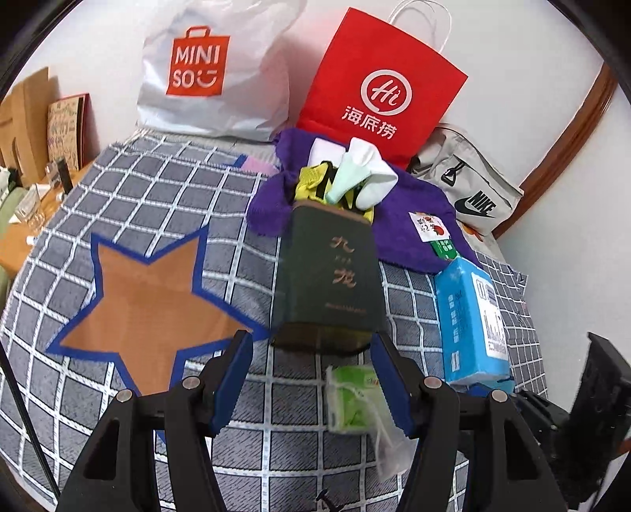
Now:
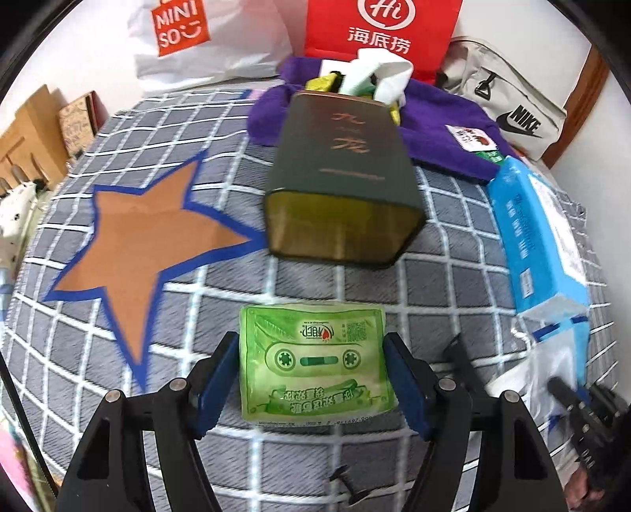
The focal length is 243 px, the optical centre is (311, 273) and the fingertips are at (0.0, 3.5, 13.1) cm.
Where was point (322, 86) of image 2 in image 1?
[315, 180]
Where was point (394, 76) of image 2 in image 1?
[380, 184]
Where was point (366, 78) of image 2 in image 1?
[356, 184]
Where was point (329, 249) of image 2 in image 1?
[312, 341]
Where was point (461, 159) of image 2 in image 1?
[417, 261]
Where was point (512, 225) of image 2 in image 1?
[450, 314]
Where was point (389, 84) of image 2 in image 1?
[374, 190]
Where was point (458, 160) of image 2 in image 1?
[415, 262]
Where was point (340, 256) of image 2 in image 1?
[319, 346]
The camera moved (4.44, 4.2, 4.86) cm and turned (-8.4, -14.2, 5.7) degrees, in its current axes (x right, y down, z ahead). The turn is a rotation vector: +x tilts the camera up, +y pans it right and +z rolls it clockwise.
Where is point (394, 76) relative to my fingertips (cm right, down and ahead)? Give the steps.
Same point in image 1: (380, 184)
Lens distortion: too large to triangulate
Depth by eye ≈ 16.4 cm
Right of the camera ≈ 7.9 cm
Down from the camera ≈ -18.8 cm
From the fingertips = (right, down, depth) - fingertips = (7.9, -18.8, 16.4) - (0.0, 3.5, 13.1) = (7.9, -22.3, 3.3) cm
Between the fingers? no
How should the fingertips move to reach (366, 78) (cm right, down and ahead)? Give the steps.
Same point in image 1: (356, 184)
Lens distortion: too large to triangulate
Depth by eye ≈ 17.4 cm
Right of the camera ≈ 5.4 cm
Down from the camera ≈ -19.0 cm
From the fingertips = (right, down, depth) - fingertips = (5.4, -19.0, 17.4) - (0.0, 3.5, 13.1) = (5.4, -22.5, 4.3) cm
Between the fingers? no
